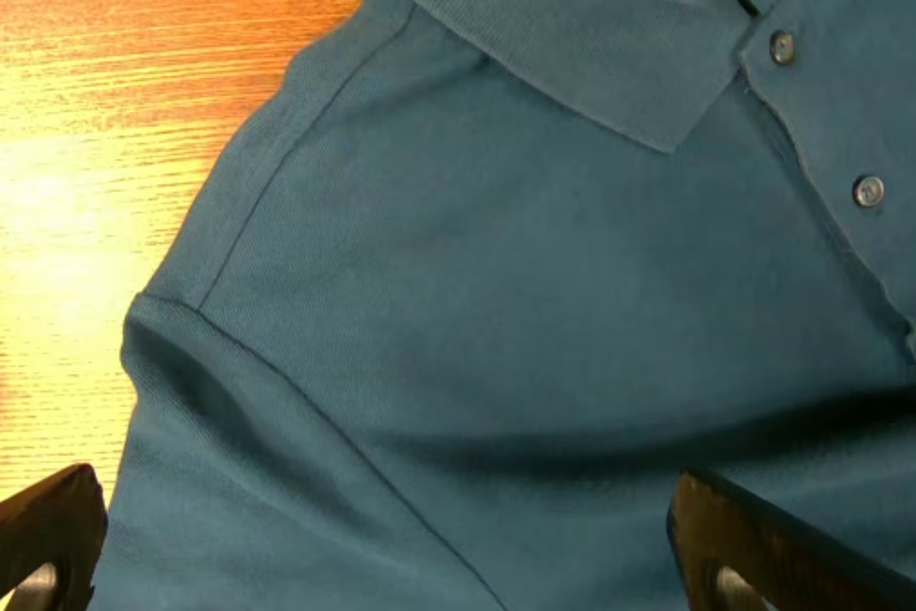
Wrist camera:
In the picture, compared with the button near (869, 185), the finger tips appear lower.
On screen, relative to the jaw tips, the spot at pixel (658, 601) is lower.
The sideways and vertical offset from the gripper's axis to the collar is 0.079 m to the right and 0.063 m up.
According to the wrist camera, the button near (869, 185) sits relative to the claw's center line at 0.013 m up.
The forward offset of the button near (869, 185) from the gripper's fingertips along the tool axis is 0.133 m.
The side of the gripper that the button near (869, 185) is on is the right.
